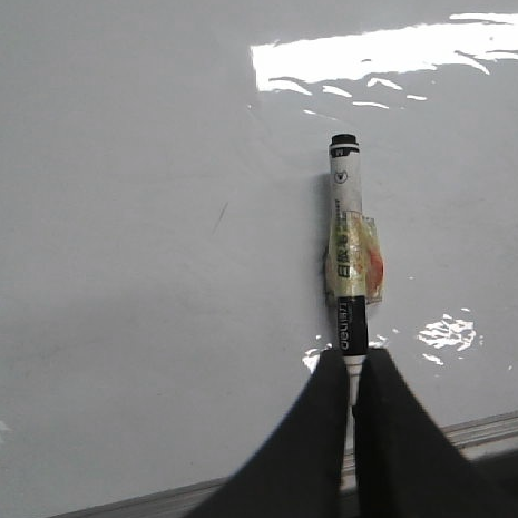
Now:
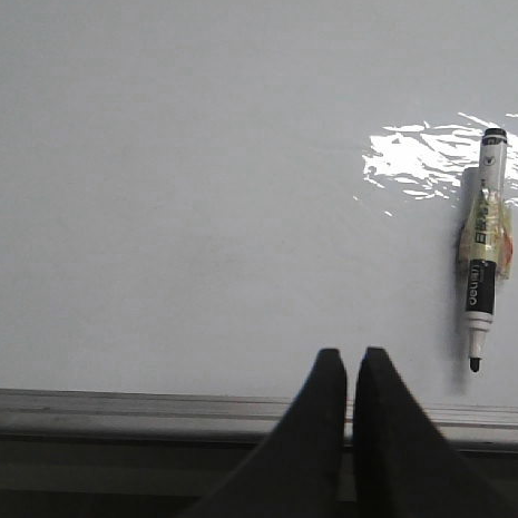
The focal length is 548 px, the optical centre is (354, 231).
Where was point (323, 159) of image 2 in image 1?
[148, 197]
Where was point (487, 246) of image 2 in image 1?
[352, 279]
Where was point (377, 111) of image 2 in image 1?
[204, 123]
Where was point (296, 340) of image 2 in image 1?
[156, 426]
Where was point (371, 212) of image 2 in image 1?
[218, 252]
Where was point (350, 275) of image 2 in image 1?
[206, 334]
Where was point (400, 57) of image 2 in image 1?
[221, 46]
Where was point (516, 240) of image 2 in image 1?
[386, 250]
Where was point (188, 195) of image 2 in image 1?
out of view
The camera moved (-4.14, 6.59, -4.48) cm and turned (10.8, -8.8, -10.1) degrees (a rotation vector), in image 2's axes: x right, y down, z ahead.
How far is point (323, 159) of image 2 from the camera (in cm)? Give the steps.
In image 1: (148, 197)
Lens distortion: small
Without the rotation = (148, 197) rotated by (-10.8, 8.8, 10.1) degrees = (239, 273)
Shift in y = 273 - 159 = 114 px
Pixels from centre = 273 - 231 = 42 px
Depth = (focal length * move down - pixels from centre * move ahead) / shift = (548 * 6.59 - 42 * (-4.48)) / 114 = (3611.32 - (-188.16)) / 114 = 3799.48 / 114 = 33.3 cm
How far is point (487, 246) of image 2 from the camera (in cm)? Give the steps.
In image 1: (352, 279)
Lens distortion: small
Without the rotation = (352, 279) rotated by (-10.8, 8.8, 10.1) degrees = (420, 393)
Shift in y = 393 - 246 = 147 px
Pixels from centre = 393 - 231 = 162 px
Depth = (focal length * move down - pixels from centre * move ahead) / shift = (548 * 6.59 - 162 * (-4.48)) / 147 = (3611.32 - (-725.76)) / 147 = 4337.08 / 147 = 29.5 cm
